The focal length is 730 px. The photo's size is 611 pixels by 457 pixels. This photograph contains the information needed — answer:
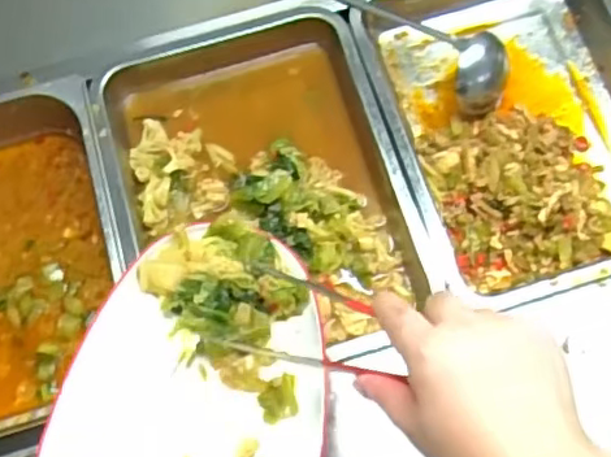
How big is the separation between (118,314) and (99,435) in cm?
8.8

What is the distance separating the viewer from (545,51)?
73.4 cm

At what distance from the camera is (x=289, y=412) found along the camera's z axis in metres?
0.54

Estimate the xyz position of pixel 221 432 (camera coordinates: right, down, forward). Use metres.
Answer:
(-0.059, 0.145, 0.521)

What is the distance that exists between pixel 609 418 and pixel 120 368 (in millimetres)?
387

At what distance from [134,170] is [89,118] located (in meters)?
0.06

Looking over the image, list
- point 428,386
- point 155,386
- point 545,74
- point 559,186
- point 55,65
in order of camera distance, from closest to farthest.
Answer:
point 428,386, point 155,386, point 559,186, point 545,74, point 55,65

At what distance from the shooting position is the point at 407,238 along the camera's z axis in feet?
2.17

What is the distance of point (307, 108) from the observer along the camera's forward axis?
73.1 cm

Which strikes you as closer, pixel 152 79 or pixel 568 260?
pixel 568 260

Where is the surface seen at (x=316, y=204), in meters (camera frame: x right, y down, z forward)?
(0.010, -0.022, 0.663)

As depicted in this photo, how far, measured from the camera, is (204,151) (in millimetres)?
713

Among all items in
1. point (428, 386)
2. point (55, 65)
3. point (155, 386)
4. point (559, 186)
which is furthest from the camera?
point (55, 65)

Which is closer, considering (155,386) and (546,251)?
(155,386)

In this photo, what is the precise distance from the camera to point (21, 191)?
73.9cm

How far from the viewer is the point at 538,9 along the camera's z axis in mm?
744

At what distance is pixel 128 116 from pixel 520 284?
1.338 ft

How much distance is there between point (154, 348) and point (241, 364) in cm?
6.5

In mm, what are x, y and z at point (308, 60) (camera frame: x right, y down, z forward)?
(3, -168, 729)

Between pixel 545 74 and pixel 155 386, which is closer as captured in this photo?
pixel 155 386

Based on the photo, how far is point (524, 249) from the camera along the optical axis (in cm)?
66.3

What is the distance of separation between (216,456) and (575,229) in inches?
14.57

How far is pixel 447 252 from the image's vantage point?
2.077 feet
